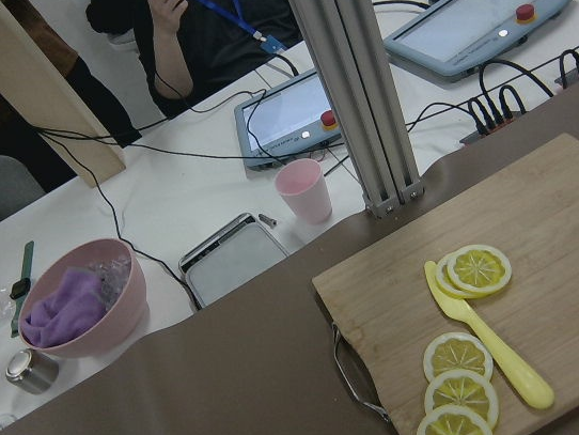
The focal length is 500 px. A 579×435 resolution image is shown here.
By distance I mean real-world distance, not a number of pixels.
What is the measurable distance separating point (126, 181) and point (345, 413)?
2.575 feet

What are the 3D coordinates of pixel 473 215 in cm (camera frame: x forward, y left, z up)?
(52.2, -19.4, 0.2)

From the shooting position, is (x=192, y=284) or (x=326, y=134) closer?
(x=192, y=284)

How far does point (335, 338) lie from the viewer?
0.500 meters

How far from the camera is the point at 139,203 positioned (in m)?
0.999

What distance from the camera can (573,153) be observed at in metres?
0.528

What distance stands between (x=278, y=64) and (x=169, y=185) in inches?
15.48

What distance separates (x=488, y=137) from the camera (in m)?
0.606

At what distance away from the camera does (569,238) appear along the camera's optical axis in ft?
1.524

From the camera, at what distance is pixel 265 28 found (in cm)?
130.7

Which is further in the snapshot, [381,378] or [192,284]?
[192,284]

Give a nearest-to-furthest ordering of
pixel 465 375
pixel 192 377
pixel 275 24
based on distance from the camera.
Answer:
pixel 465 375, pixel 192 377, pixel 275 24

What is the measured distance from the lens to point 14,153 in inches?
53.60

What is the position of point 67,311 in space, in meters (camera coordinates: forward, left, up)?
(0.689, 0.308, -0.131)

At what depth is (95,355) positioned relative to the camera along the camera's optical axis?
0.709 metres

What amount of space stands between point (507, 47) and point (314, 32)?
0.560 metres

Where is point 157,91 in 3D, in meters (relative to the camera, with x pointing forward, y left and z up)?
(1.328, 0.350, 0.335)

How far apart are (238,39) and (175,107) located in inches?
9.68

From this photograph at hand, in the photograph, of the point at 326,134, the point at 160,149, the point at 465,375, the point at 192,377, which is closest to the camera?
the point at 465,375

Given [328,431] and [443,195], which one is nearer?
[328,431]

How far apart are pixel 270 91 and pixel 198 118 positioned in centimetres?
21.1

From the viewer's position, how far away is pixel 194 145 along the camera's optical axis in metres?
1.066

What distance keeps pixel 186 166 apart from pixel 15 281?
405 millimetres
